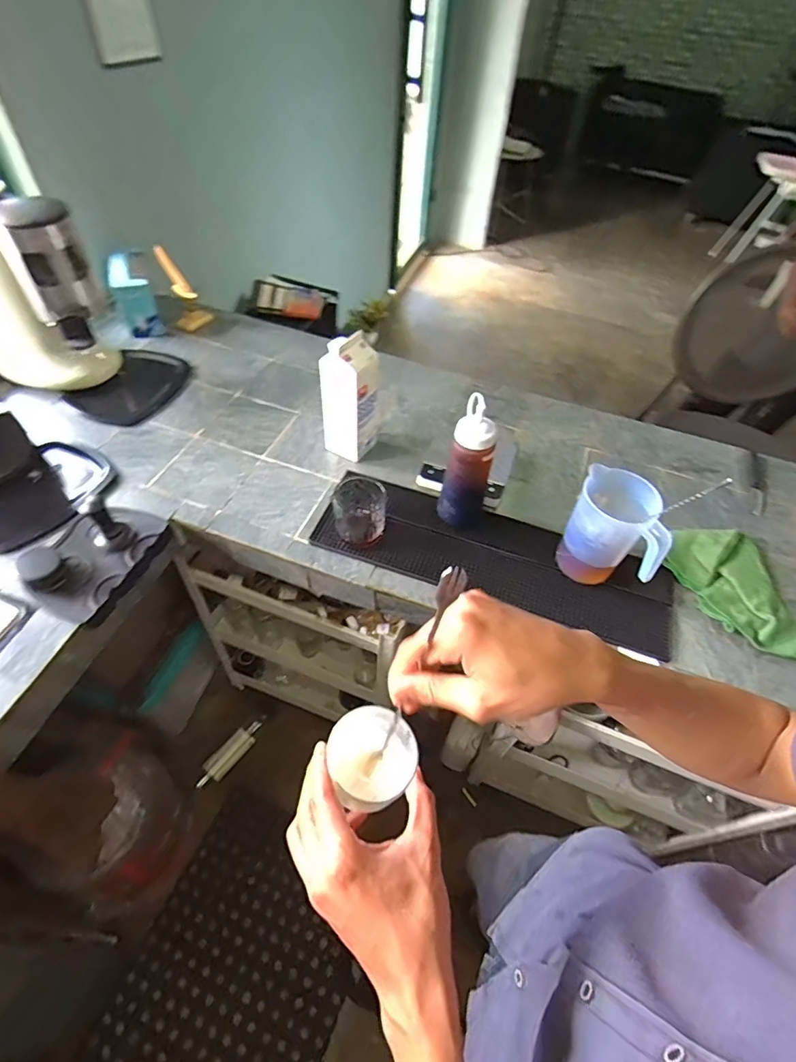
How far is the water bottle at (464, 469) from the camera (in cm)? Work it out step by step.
Opposite edges: (484, 398), (453, 528)
Actual size ~ 21.7 cm
Apparent size = sqrt((484 - 453)**2 + (528 - 398)**2) = 134 px
Focal length ~ 490 px
Distance = focal length * actual size / apparent size = 490 * 21.7 / 134 = 79.4 cm
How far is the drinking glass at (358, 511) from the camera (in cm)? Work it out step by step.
Opposite edges: (358, 475), (358, 546)
Actual size ~ 12.0 cm
Apparent size = 546 - 475 = 71 px
Distance = focal length * actual size / apparent size = 490 * 12.0 / 71 = 82.8 cm
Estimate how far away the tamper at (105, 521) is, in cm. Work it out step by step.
Opposite edges: (87, 500), (128, 548)
Actual size ~ 10.0 cm
Apparent size = sqrt((128 - 87)**2 + (548 - 500)**2) = 63 px
Distance = focal length * actual size / apparent size = 490 * 10.0 / 63 = 77.8 cm
